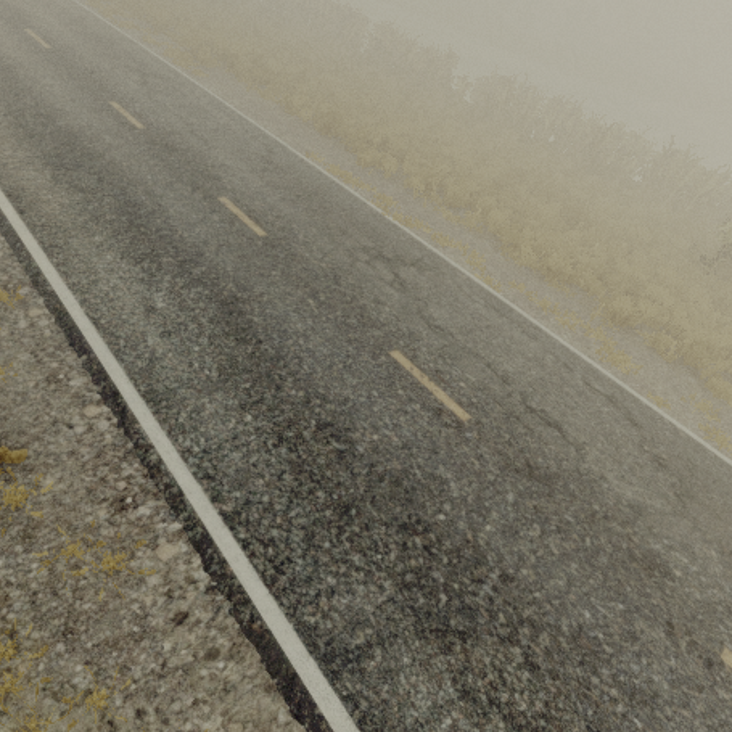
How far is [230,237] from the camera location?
890 cm

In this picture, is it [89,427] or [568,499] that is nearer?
[89,427]

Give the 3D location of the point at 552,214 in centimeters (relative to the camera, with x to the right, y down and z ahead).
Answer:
(493, -404, 1450)

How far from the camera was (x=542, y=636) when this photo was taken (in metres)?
4.96

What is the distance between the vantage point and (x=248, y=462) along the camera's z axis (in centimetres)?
549

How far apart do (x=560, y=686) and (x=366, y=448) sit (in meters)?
2.92

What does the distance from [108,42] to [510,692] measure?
20031 millimetres

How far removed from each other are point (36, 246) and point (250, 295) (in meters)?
3.24

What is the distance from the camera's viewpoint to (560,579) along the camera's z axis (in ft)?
18.1

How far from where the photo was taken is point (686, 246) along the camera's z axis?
1621 cm

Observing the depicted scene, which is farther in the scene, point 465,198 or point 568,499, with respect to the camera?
point 465,198

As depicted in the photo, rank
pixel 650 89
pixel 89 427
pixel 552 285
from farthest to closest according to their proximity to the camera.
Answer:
pixel 650 89 > pixel 552 285 > pixel 89 427

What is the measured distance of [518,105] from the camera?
2261 cm

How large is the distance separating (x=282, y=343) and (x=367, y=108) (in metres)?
13.5

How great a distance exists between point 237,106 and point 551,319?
11.2 meters

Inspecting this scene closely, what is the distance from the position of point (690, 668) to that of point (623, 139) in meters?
22.4

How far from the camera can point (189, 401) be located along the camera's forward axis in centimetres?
590

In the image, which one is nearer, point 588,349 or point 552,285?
point 588,349

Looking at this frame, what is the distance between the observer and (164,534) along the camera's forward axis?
4.75 m

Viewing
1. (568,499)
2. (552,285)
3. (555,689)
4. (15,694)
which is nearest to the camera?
(15,694)

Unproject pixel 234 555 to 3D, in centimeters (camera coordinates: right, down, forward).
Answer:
(-125, 179, 468)

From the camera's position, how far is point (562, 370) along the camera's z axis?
8.83m
